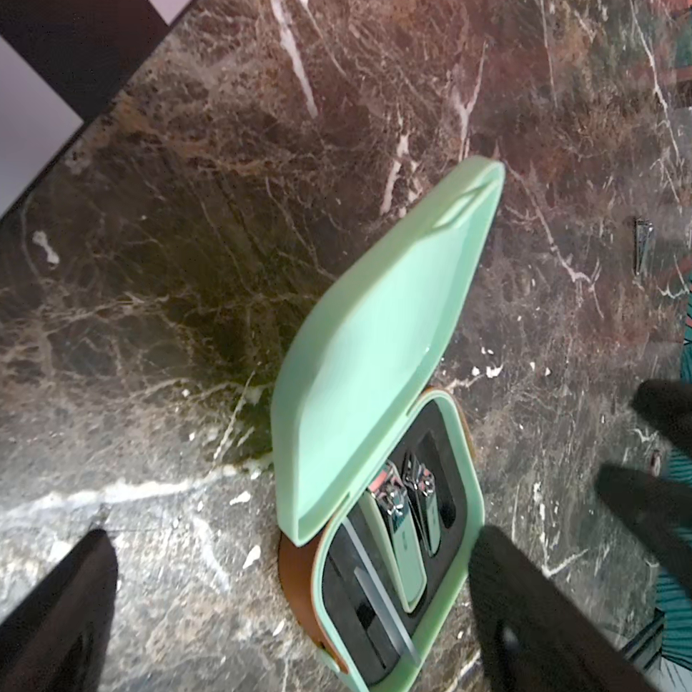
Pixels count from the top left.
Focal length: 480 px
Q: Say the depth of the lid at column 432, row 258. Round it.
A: roughly 0.13 metres
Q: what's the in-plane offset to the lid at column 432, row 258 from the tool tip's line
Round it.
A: 0.04 metres right, 0.04 metres up
